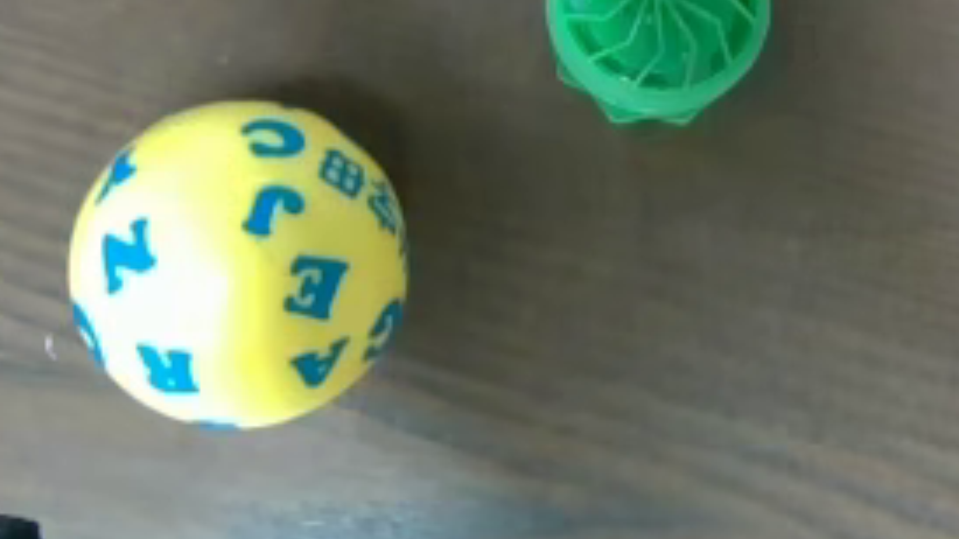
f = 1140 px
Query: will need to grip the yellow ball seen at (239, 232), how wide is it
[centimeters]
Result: Around 6.1 centimeters across.
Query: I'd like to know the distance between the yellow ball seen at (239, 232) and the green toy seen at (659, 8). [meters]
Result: About 0.107 meters.
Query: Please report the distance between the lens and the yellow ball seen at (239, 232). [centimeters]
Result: Estimated at 20.4 centimeters.
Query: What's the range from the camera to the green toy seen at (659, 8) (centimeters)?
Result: That's 25.7 centimeters.
